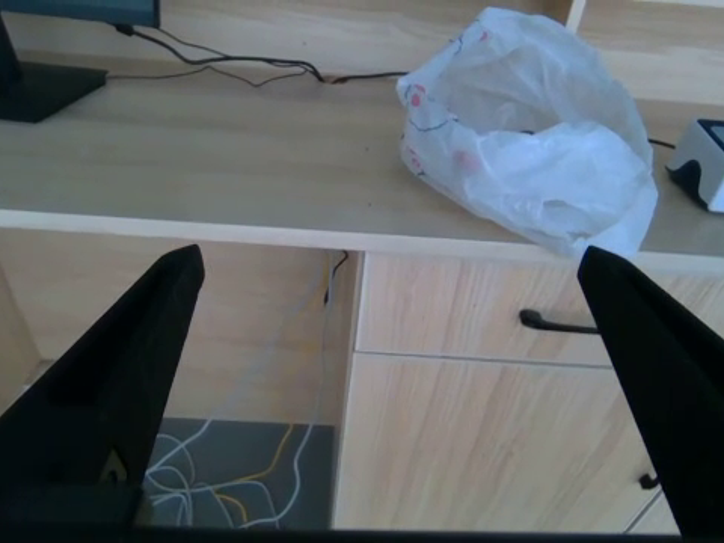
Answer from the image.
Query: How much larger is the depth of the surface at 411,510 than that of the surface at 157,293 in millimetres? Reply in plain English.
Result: Behind the surface at 157,293, at a greater camera distance, sits the surface at 411,510, by 623 mm.
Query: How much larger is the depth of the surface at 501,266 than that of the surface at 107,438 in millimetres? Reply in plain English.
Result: Behind the surface at 107,438, at a greater camera distance, sits the surface at 501,266, by 386 mm.
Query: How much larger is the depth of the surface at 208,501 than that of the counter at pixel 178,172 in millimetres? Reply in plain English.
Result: Behind the counter at pixel 178,172, at a greater camera distance, sits the surface at 208,501, by 685 mm.
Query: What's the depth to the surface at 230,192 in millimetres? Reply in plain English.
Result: Looking through the camera, the surface at 230,192 is about 485 mm away.
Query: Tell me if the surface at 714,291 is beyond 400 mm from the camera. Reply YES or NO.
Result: YES
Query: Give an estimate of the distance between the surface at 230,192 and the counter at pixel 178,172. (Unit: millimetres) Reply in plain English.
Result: Between the surface at 230,192 and the counter at pixel 178,172, the distance is 70 mm.
